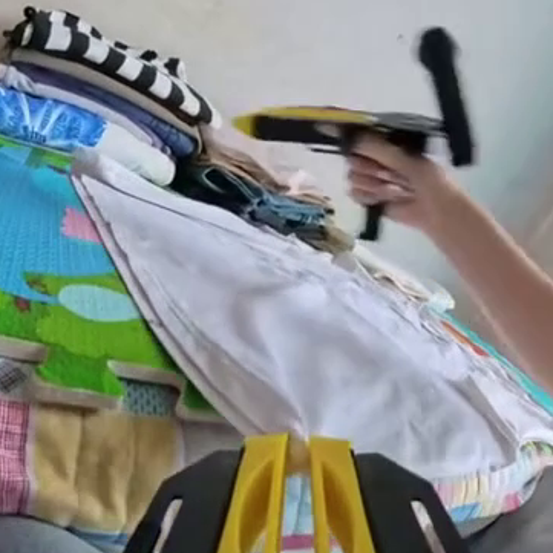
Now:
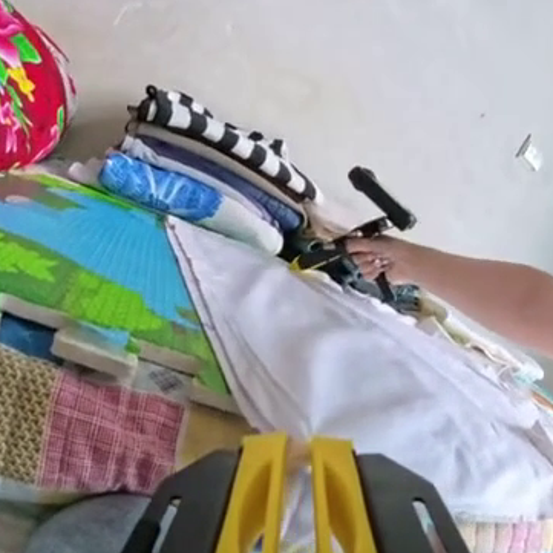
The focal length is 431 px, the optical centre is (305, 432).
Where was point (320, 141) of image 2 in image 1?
[221, 59]
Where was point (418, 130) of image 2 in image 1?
[330, 49]
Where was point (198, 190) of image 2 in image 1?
[79, 118]
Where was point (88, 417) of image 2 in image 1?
out of view
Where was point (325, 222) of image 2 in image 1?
[222, 148]
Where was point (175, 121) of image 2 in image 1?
[53, 43]
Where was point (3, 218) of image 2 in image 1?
out of view
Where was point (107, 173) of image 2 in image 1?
out of view
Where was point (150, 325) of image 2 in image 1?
out of view
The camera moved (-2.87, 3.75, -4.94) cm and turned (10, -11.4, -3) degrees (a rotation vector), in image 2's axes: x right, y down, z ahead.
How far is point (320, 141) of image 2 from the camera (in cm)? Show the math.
Match in image 1: (221, 59)
Lens distortion: too large to triangulate
Estimated depth ≈ 128.0 cm
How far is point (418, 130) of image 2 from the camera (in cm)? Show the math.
Match in image 1: (330, 49)
Lens distortion: too large to triangulate
Estimated depth ≈ 132.5 cm
